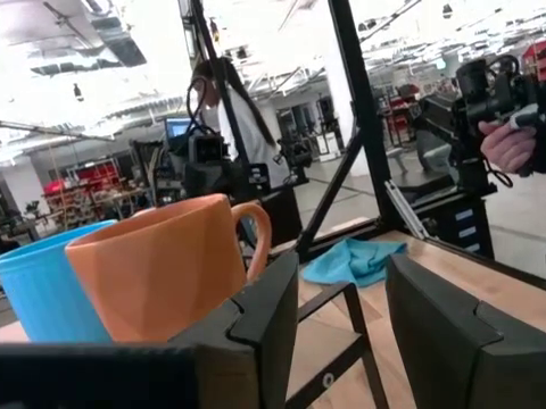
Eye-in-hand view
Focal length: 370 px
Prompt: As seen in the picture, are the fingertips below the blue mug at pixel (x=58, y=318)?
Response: nope

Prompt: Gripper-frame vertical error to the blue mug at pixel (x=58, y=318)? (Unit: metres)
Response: down 0.112m

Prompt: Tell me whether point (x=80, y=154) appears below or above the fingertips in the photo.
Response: above

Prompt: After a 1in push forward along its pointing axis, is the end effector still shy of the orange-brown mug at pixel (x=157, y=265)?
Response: yep

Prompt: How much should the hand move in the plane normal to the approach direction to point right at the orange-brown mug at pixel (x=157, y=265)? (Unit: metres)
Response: left 0.086m and down 0.031m

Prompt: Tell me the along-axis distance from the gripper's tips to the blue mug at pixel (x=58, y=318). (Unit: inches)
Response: about 4.9in

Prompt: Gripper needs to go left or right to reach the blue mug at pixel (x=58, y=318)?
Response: left

